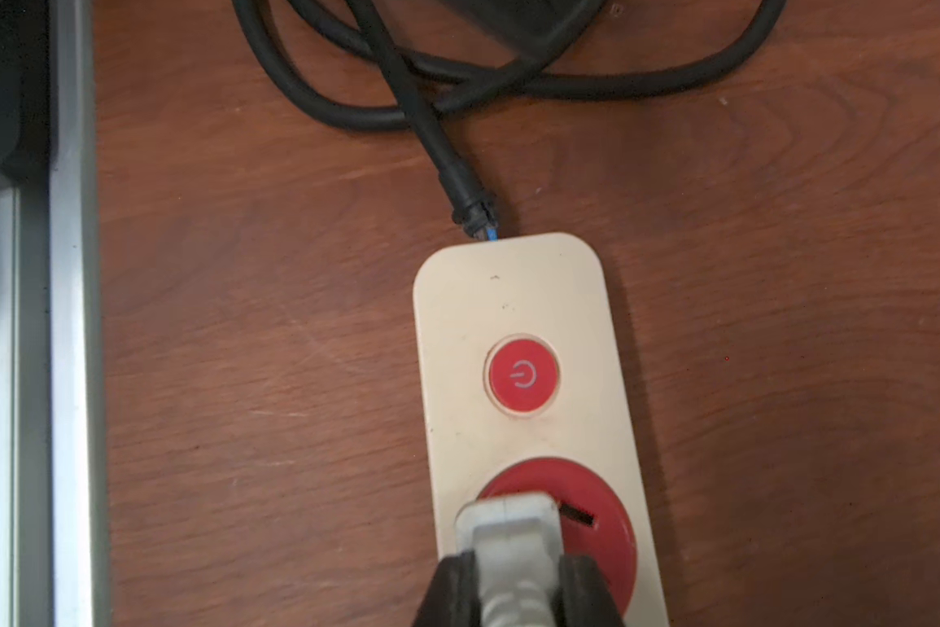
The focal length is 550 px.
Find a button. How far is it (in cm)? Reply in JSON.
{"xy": [522, 366], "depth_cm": 12.0}
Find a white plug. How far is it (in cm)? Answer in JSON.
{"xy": [506, 550], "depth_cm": 9.0}
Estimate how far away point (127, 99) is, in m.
0.162
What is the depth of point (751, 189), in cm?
16.5
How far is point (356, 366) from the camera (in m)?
0.147
